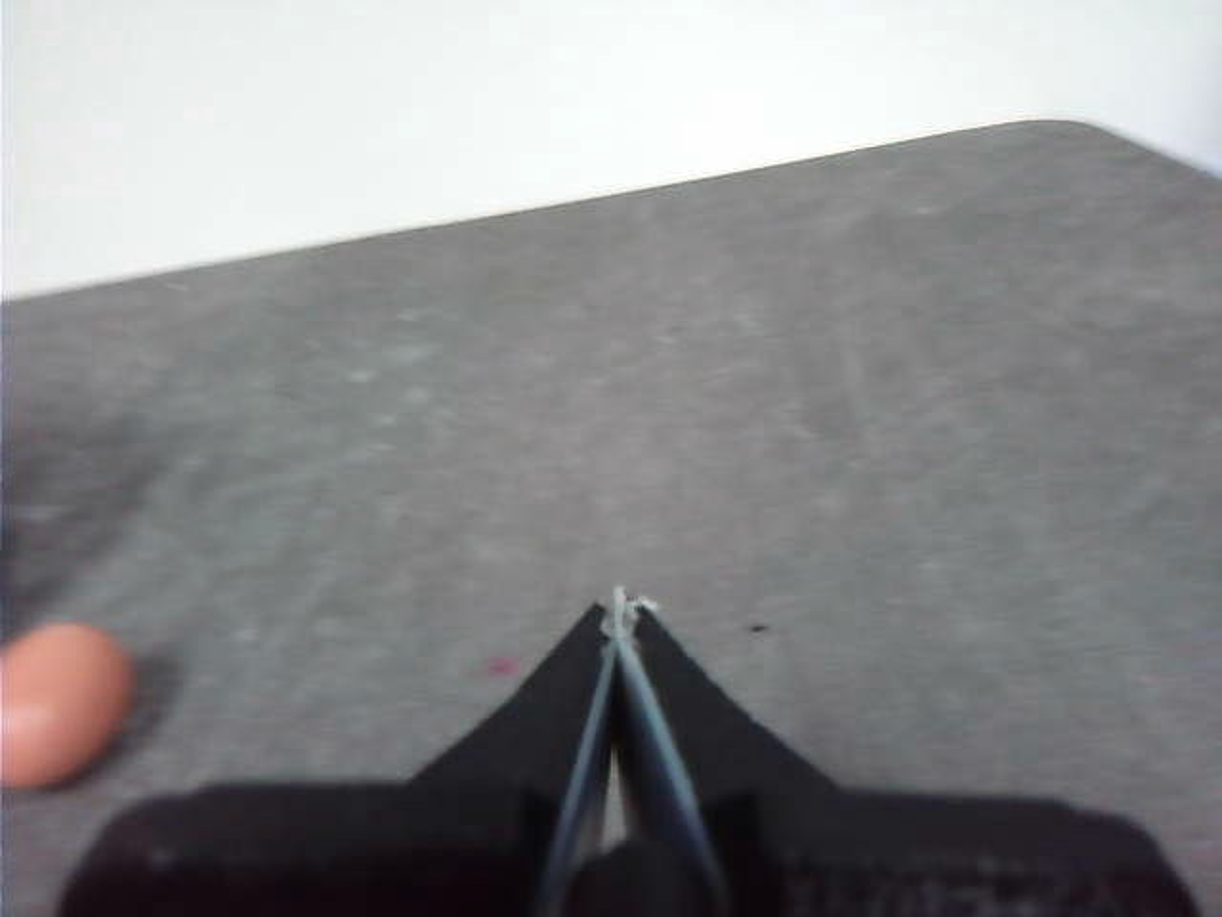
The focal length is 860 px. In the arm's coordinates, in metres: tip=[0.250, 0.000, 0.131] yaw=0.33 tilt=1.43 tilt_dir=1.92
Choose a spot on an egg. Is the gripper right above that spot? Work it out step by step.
Egg: at (58, 705)
Where the gripper would land: below the picture
Offset right in the picture: about -0.192 m
Offset up in the picture: about 0.094 m
Picture right, in the arm's axes = (cos(yaw), sin(yaw)) = (cos(0.33), sin(0.33)) = (0.946, 0.324)
Picture up, in the arm's axes = (-sin(yaw), cos(yaw)) = (-0.324, 0.946)
Move = offset right * picture right + offset up * picture up = -0.192 * (0.946, 0.324) + 0.094 * (-0.324, 0.946) = (-0.212, 0.027) m
Goal = tip + move = (0.250, 0.000) + (-0.212, 0.027) = (0.038, 0.027) m
Length of the move = sqrt((-0.212)^2 + 0.027^2) = 0.214 m
Lined up (within 0.02 m)? 0.214 >= 0.02, so no
